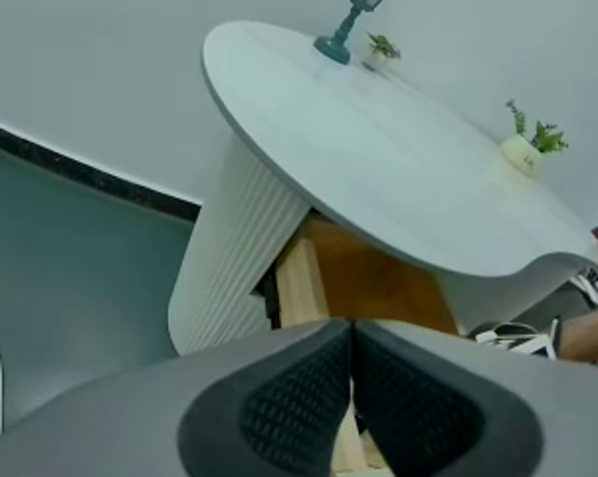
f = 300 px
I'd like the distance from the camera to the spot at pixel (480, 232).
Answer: 28.5cm
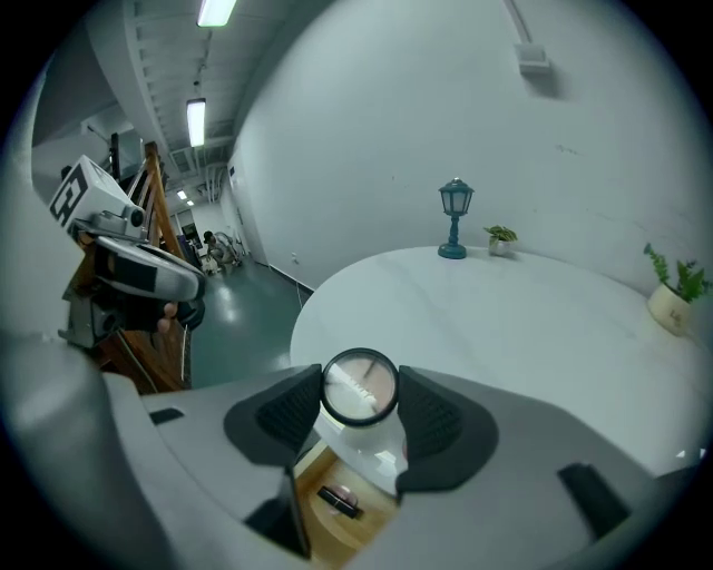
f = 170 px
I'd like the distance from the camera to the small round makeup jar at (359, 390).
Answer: 10.1cm
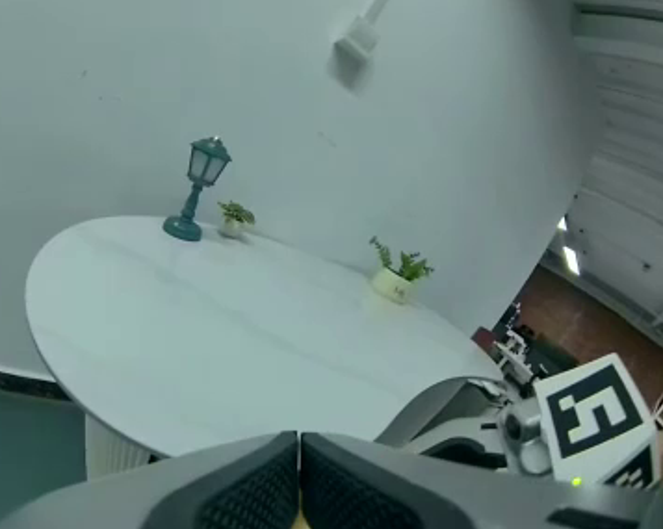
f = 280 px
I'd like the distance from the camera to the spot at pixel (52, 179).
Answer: 45.0cm
